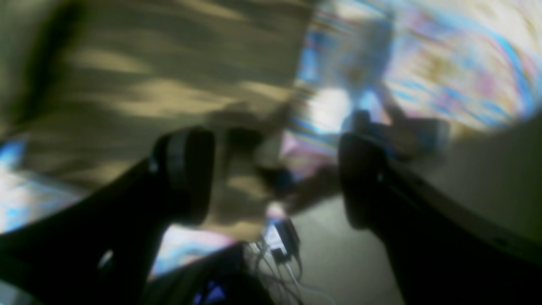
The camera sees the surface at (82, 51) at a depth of 5 inches.
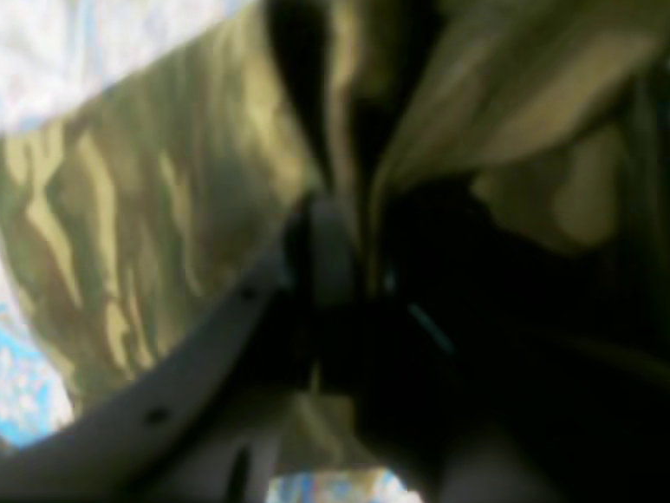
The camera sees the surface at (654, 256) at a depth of 6 inches.
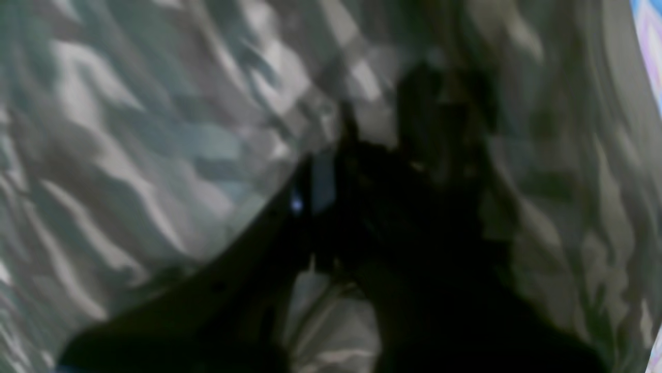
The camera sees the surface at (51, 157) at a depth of 5 inches.
